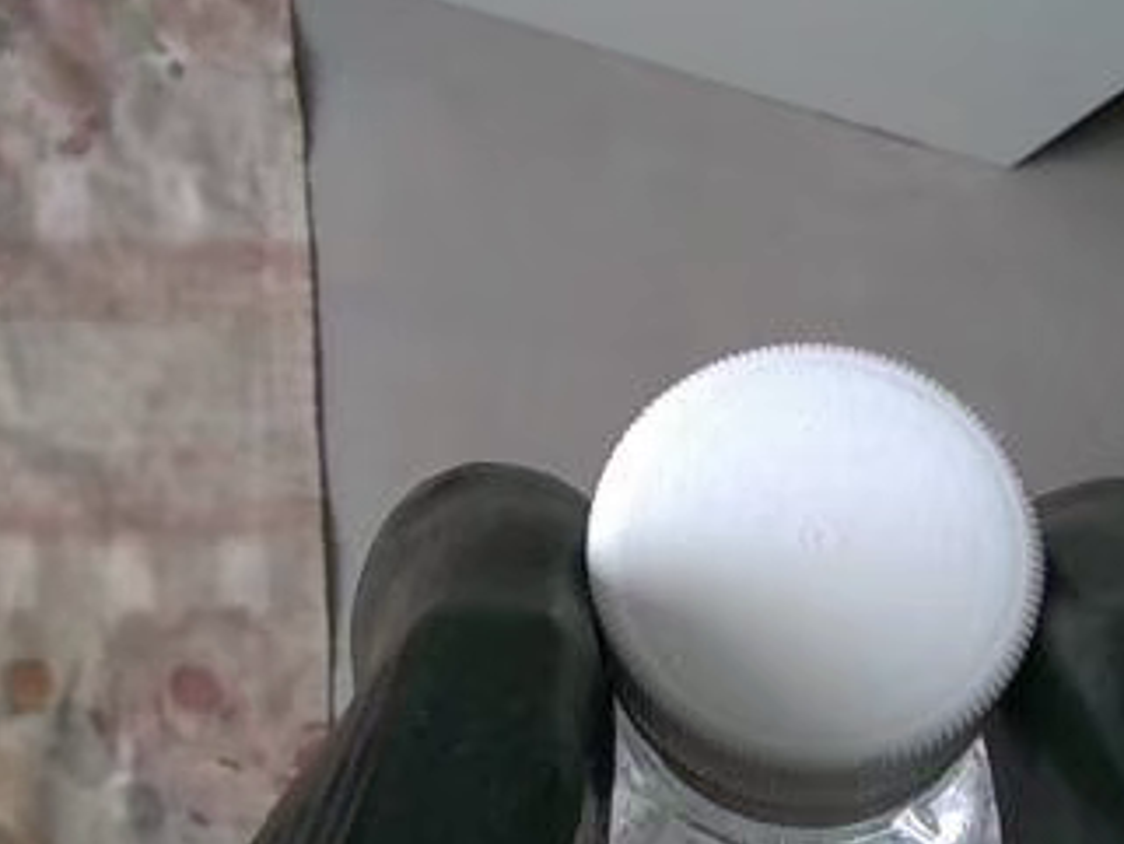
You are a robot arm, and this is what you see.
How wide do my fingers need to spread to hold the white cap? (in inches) roughly 1.0 in
